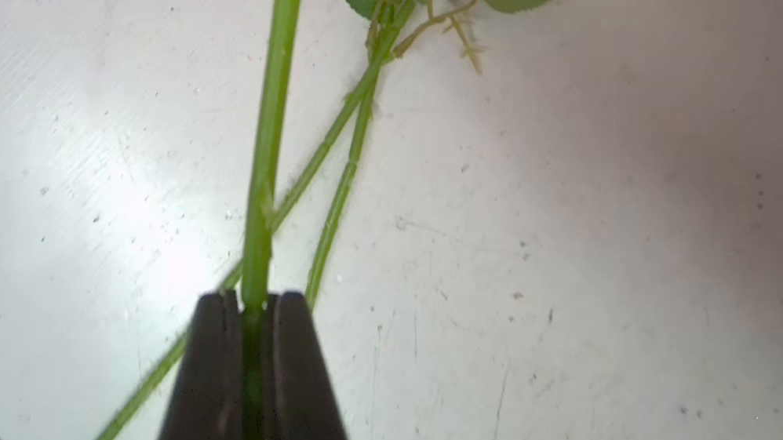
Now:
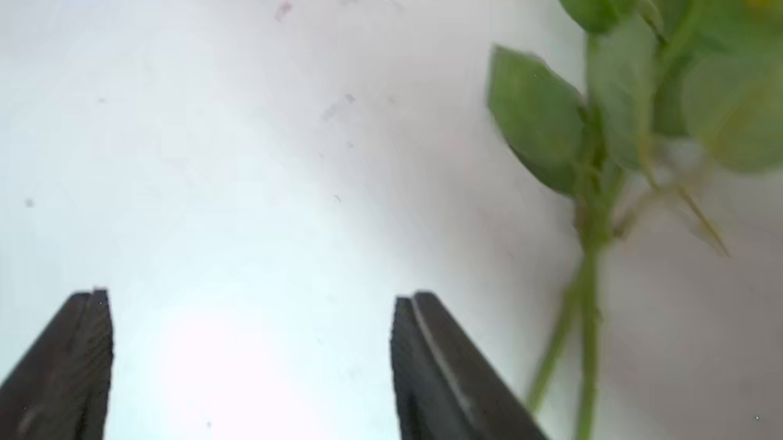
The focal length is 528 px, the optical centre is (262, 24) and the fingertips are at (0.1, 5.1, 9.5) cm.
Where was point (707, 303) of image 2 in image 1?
[451, 108]
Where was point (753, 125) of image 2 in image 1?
out of view
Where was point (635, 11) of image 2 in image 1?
out of view
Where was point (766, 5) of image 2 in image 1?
out of view
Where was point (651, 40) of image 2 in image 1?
out of view
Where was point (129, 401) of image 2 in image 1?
out of view
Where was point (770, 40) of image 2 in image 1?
out of view
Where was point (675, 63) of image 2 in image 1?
out of view
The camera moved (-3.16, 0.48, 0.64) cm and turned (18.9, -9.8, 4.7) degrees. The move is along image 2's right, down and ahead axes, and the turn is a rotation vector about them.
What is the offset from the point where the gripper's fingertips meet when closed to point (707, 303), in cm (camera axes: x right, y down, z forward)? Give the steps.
Same point in image 1: (451, 108)
Lens distortion: small
With the camera's turn undone = (451, 108) rotated by (-18.9, 9.8, -4.7) degrees = (608, 297)
Shift in x = 608 - 707 = -99 px
Pixels from centre = 608 - 262 = 346 px
Depth = (focal length · move right - pixels from centre · move ahead) / shift = (528 · (-3.16) - 346 · 0.64) / (-99) = (-1668.48 - 221.44) / (-99) = -1889.92 / (-99) = 19.1 cm
Right of the camera ≈ 16.2 cm
Down from the camera ≈ 9.5 cm
Offset = (right, down, depth) - fingertips = (16.2, 9.5, 19.1) - (0.1, 5.1, 9.5) = (16.1, 4.4, 9.6) cm
Between the fingers? no
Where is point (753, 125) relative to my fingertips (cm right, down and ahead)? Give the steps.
Same point in image 1: out of view, so can't triangulate
Estimated depth ≈ 19.7 cm
Right of the camera ≈ 18.4 cm
Down from the camera ≈ 3.5 cm
Offset = (right, down, depth) - fingertips = (18.4, 3.5, 19.7) - (0.1, 5.1, 9.5) = (18.3, -1.6, 10.2) cm
Between the fingers? no
